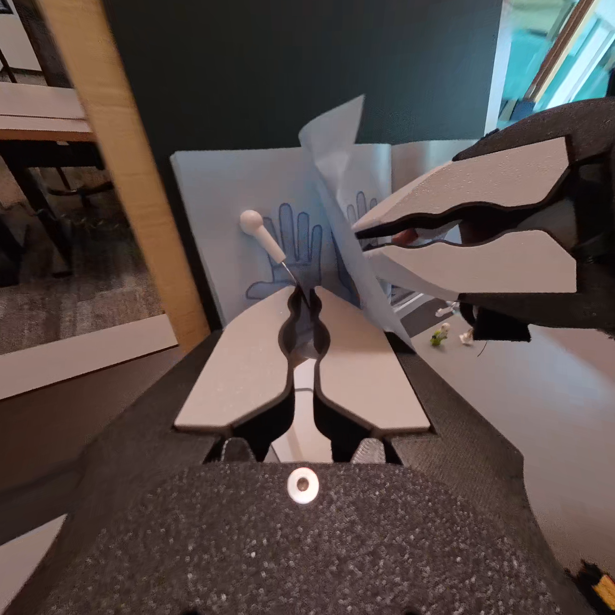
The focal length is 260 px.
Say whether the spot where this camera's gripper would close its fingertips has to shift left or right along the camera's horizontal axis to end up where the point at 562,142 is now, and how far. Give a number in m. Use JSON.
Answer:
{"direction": "right", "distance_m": 0.106}

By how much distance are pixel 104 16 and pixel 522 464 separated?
0.428 metres

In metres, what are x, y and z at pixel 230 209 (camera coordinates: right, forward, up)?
(-0.032, 0.106, 0.040)

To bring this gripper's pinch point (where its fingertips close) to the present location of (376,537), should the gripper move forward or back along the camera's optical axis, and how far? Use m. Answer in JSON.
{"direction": "back", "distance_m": 0.101}

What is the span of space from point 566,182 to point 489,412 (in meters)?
0.330

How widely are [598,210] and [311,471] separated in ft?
0.484

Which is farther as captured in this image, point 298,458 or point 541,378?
point 541,378

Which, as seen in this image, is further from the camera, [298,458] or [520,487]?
[298,458]

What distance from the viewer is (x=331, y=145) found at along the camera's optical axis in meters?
0.117

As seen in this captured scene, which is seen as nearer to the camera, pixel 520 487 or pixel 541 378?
pixel 520 487

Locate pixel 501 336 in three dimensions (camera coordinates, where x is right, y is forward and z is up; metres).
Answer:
(0.094, 0.125, -0.014)

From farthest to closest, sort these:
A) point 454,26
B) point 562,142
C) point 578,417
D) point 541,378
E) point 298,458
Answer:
point 541,378 → point 578,417 → point 298,458 → point 454,26 → point 562,142

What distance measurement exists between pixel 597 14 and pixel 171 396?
683.6cm

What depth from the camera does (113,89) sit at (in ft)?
0.262

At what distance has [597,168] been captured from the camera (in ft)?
0.333

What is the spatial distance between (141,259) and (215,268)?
169.7 cm

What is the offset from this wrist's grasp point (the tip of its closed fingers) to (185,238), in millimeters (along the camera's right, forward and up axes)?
(-48, -39, 19)

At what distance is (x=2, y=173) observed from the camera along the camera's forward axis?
195.3cm

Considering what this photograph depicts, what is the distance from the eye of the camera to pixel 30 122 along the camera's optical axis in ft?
3.032

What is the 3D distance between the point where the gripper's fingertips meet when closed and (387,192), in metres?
0.084

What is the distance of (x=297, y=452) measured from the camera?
0.269m

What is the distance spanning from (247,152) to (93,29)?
0.051m

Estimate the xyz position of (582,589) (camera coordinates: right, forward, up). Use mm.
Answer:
(243, 228, -250)

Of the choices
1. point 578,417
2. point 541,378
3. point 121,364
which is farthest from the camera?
point 541,378

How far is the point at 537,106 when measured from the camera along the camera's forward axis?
3952mm

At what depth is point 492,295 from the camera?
0.111 meters

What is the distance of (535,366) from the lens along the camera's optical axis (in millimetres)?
417
